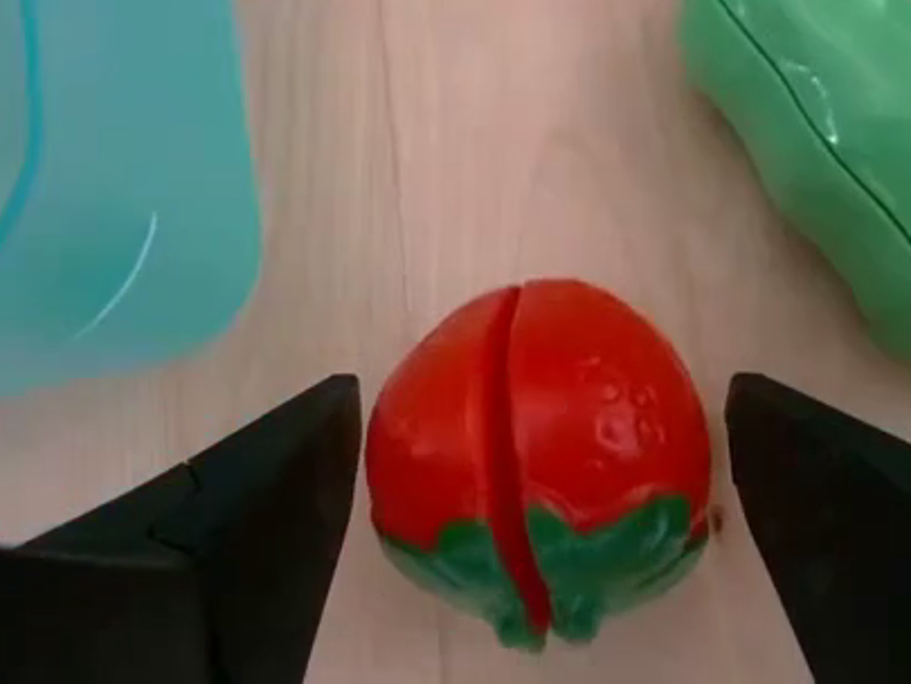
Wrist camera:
> To stack the strawberry at pixel <540, 457> on top of the pea pod, which way across the picture must the strawberry at pixel <540, 457> be moved, right or left?
Right
> In which direction, rightward or leftward from the camera, would a sideways sweep of the strawberry at pixel <540, 457> bring it into contact with the pea pod?
Rightward
